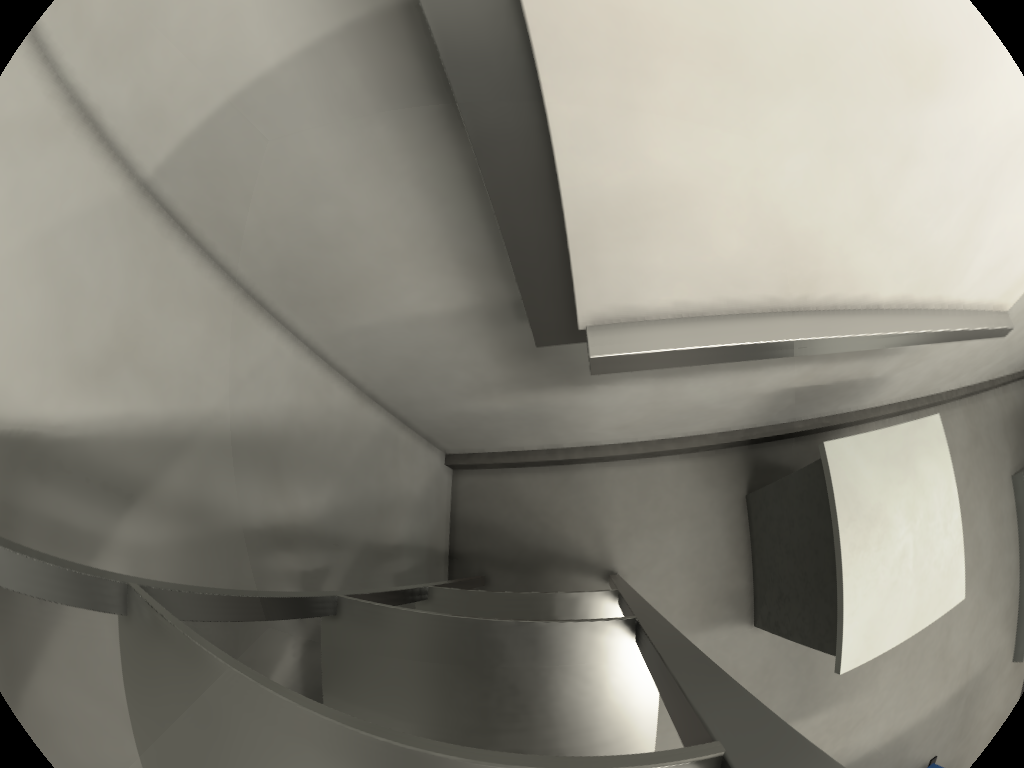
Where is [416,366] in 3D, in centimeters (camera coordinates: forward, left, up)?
(85.3, 23.2, 4.2)

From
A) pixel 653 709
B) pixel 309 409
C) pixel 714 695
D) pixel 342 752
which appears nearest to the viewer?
pixel 342 752

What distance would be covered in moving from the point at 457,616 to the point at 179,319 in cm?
67.4

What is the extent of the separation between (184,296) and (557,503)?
142.8cm

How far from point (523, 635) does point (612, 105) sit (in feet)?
2.082

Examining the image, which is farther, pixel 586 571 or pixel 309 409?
pixel 586 571

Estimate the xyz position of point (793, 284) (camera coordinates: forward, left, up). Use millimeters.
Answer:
(358, -369, 130)

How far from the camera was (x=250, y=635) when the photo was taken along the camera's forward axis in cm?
43.9

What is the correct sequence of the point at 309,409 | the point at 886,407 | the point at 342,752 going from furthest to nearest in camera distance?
the point at 886,407
the point at 309,409
the point at 342,752

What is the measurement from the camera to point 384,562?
96.3cm

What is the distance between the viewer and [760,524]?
109.6 centimetres

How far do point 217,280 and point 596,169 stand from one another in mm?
667

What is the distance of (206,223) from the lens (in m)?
0.407

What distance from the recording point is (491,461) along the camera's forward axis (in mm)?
1490

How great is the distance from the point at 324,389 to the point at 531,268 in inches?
25.76

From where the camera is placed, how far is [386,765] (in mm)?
100

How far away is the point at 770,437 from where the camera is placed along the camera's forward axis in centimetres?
126.5

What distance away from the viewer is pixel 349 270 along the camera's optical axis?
1.812 feet

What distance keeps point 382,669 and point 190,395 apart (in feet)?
1.864

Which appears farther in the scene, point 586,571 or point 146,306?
point 586,571

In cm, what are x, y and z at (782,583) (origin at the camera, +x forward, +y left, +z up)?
(86.0, -93.3, -68.8)

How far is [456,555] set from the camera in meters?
1.432
